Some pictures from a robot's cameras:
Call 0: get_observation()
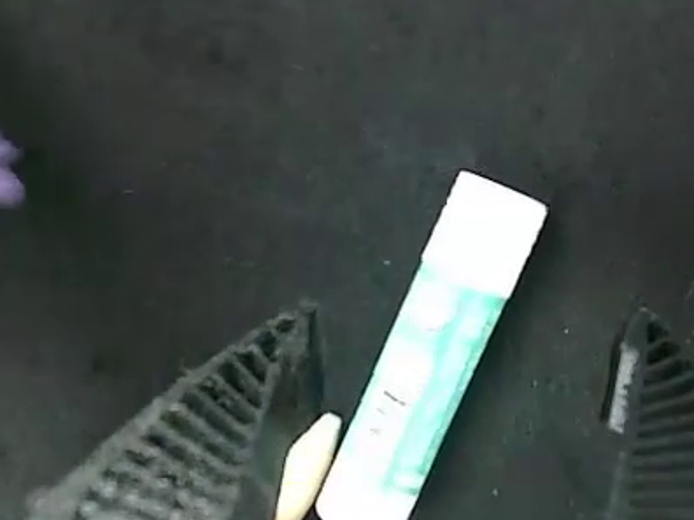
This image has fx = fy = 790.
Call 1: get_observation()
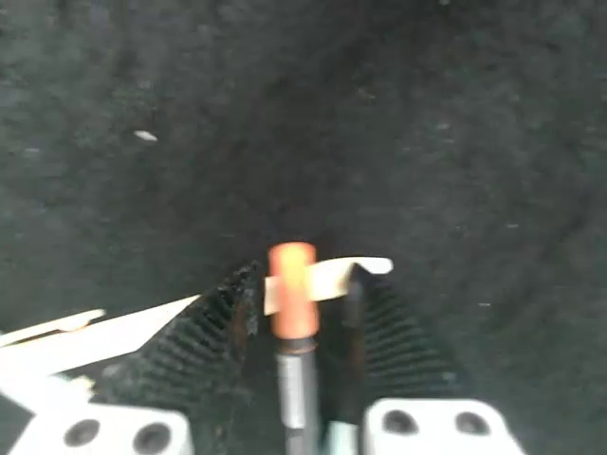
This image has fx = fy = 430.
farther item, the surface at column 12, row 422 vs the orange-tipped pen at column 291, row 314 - the surface at column 12, row 422
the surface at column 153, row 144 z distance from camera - 12 centimeters
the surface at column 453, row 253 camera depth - 13 centimeters
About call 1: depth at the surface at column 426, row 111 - 12 centimeters
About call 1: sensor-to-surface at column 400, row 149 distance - 12 centimeters
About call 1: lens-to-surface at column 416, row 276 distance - 13 centimeters
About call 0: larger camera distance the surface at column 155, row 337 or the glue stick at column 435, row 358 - the surface at column 155, row 337
